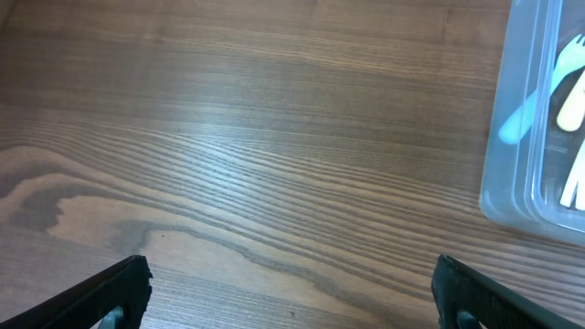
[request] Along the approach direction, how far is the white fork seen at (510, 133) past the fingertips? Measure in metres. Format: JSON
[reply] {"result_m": 0.23}
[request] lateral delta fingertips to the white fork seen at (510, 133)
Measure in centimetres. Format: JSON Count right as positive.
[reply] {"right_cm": 23}
